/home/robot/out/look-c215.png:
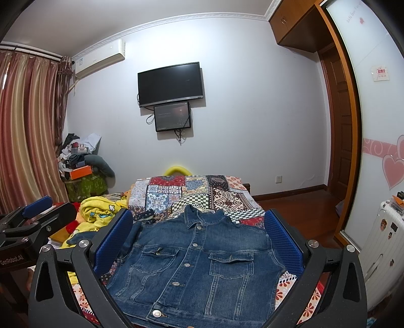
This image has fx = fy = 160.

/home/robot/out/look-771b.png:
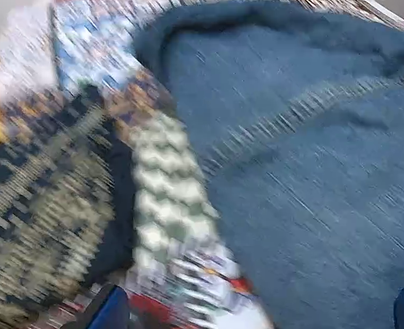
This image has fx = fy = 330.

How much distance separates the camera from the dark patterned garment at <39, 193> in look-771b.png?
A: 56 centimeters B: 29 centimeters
B
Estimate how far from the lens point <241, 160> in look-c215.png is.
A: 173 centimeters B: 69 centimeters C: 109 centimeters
A
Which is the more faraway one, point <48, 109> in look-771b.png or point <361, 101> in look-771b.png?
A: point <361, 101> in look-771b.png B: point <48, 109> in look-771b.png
B
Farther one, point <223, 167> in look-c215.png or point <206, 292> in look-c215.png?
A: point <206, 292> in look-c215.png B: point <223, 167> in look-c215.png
B
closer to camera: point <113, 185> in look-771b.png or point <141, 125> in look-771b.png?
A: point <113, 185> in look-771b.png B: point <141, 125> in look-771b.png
A
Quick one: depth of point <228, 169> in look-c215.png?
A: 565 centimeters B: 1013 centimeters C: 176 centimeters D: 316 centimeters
C
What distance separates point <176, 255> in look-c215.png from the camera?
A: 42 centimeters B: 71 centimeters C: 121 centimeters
A
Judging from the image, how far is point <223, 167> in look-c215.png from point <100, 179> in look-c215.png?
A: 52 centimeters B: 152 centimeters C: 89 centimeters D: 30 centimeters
B
